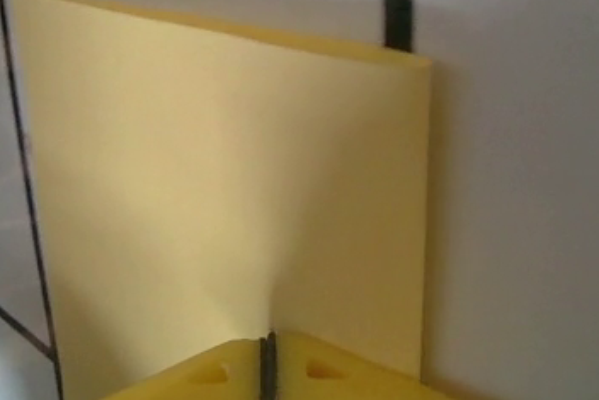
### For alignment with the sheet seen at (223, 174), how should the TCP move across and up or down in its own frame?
0.6 centimetres left, 2.4 centimetres up

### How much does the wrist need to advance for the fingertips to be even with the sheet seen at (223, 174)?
1.4 centimetres

